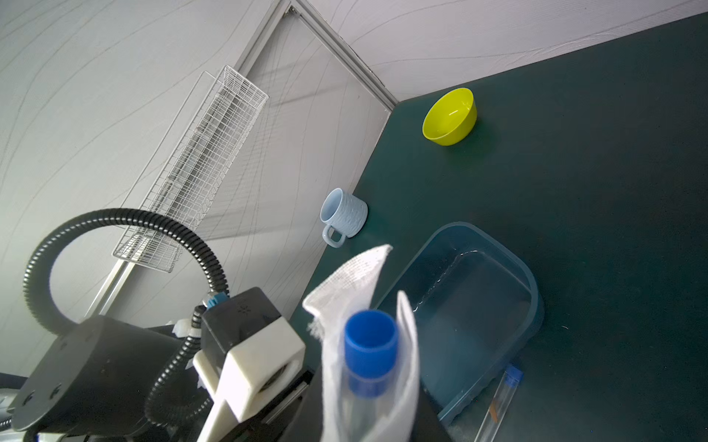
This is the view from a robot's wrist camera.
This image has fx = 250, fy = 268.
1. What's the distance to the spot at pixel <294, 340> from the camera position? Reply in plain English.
The spot at pixel <294, 340> sits about 12.7 cm away.
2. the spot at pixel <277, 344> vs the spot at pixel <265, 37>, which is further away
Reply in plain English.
That's the spot at pixel <265, 37>.
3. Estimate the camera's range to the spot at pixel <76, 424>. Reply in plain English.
Somewhere near 14.4 cm.
